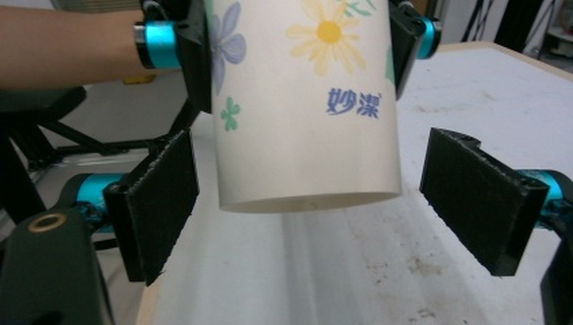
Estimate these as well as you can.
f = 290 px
Question: What's the camera's distance to the point at (247, 122)? (in millimeters) Digits only.
Answer: 85

Question: Judging from the image, how far is the point at (418, 226) from the point at (177, 137)? (in millimeters) Digits only.
Answer: 193

Question: Less than 40 millimetres from the camera: is that where the point at (312, 98) is?
Answer: No

Question: Find the depth of the point at (177, 137). (in millimeters) Digits only.
Answer: 94

